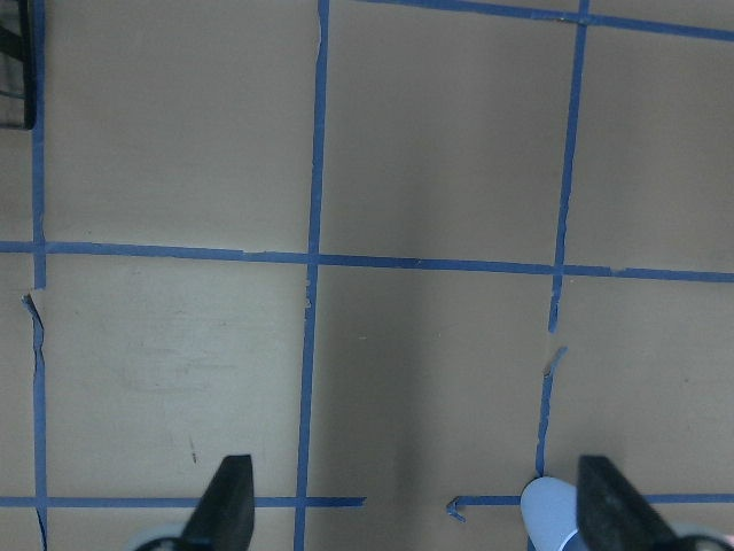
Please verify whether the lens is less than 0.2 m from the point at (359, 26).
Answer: No.
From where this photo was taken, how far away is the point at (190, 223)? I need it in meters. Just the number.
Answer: 0.484
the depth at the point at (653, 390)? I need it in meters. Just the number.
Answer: 0.552
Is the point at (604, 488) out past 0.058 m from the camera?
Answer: Yes.
